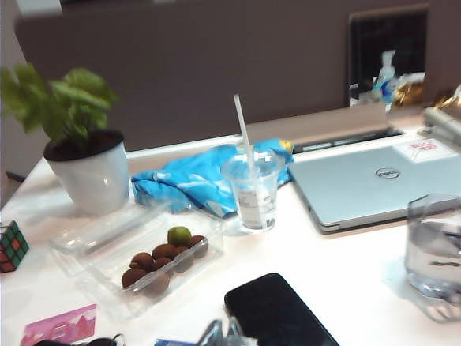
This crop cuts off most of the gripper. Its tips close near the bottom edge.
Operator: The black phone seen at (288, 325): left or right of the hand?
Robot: right
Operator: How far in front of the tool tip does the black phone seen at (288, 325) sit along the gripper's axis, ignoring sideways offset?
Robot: roughly 21.1 centimetres
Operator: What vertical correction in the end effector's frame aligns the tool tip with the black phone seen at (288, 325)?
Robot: down by 24.5 centimetres
